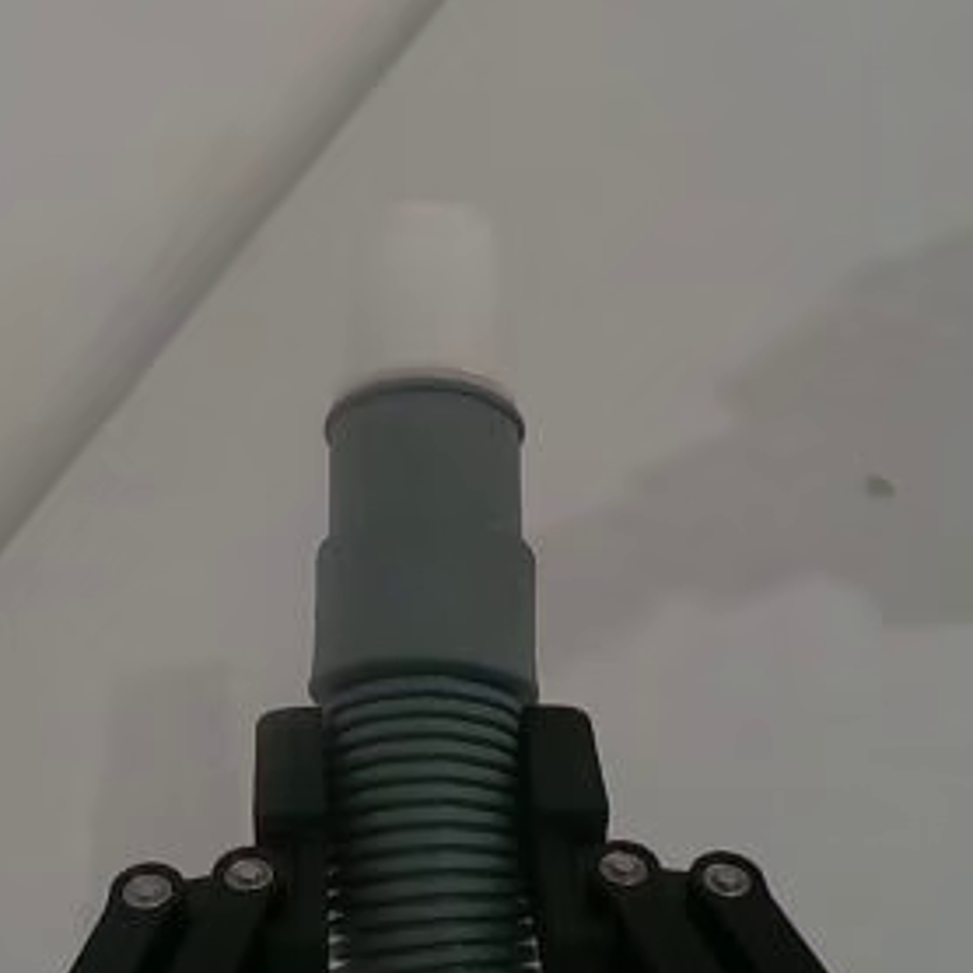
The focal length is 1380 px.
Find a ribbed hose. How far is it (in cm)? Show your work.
Location: (428, 890)
Endpoints: (342, 862), (517, 855)
Apparent size = √((517 - 342)² + (862 - 855)²) = 175 px
Actual size ≈ 1.9 cm
Distance = focal length × actual size / apparent size = 1380 × 1.9 / 175 = 15.0 cm
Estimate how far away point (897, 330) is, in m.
0.279
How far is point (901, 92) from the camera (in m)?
0.314
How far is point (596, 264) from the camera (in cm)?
29.8
